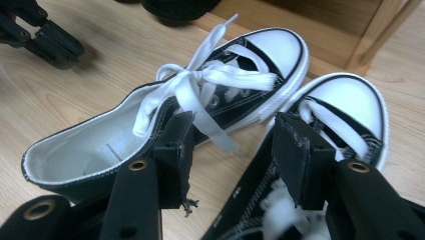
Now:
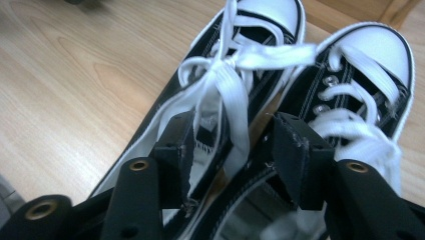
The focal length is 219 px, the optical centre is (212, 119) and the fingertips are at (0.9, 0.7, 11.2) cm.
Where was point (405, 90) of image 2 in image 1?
[377, 141]
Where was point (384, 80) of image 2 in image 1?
[351, 135]
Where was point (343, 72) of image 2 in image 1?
[313, 124]
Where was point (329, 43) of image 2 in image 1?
[303, 93]
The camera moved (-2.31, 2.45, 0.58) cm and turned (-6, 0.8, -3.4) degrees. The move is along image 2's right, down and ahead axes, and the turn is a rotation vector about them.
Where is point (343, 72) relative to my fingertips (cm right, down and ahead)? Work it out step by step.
In image 1: (313, 124)
Lens distortion: small
With the camera's turn undone = (313, 124) rotated by (6, -0.8, 3.4) degrees = (310, 107)
Parallax in y = 107 - 72 = 35 px
Pixels from centre = 107 - 119 = -12 px
Depth = (focal length × move down - pixels from centre × move ahead) / parallax = (219 × 2.45 - (-12) × 0.58) / 35 = (536.55 - (-6.96)) / 35 = 543.51 / 35 = 15.5 cm
Right of the camera = (x - centre x) × depth / focal length = (343 - 212) × 15.5 / 219 = 9.3 cm
Down from the camera = (y - centre y) × depth / focal length = (72 - 119) × 15.5 / 219 = -3.3 cm
Offset = (right, down, depth) - fingertips = (9.3, -3.3, 15.5) - (0.9, 0.7, 11.2) = (8.4, -4.0, 4.3) cm
Between the fingers? no
